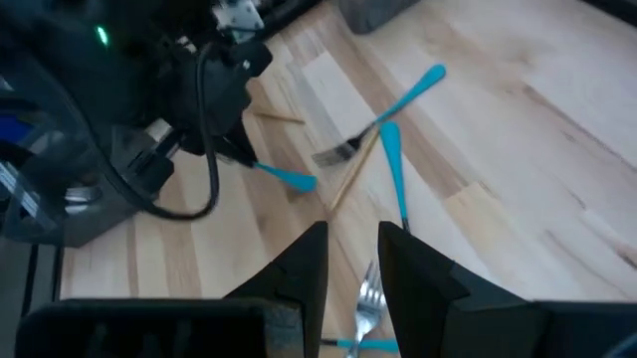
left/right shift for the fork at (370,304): Right by 3 cm.
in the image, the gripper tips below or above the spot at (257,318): Above.
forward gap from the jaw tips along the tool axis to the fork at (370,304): 13 cm.
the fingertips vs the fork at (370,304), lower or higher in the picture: Higher.
